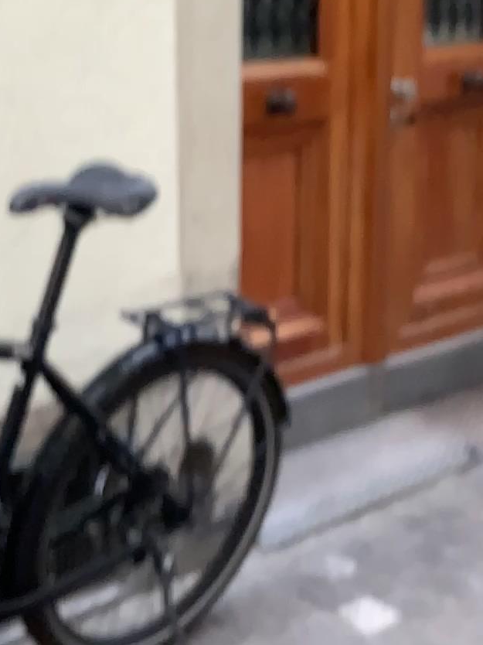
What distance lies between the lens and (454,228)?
3.99 metres

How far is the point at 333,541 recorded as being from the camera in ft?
10.1

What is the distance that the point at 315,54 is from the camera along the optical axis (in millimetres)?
3381

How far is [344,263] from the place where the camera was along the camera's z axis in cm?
361

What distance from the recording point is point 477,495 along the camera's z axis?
3364 mm

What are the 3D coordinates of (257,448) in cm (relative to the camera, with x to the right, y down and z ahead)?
(3, 25, 258)

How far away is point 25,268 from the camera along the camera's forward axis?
2420 mm

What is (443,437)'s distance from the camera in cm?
369

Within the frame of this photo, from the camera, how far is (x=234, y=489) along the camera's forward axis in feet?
9.22

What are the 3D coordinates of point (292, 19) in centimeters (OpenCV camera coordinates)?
(14, -80, 330)

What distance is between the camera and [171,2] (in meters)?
2.60

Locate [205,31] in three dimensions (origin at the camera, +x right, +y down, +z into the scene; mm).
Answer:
(-76, -629, 2685)
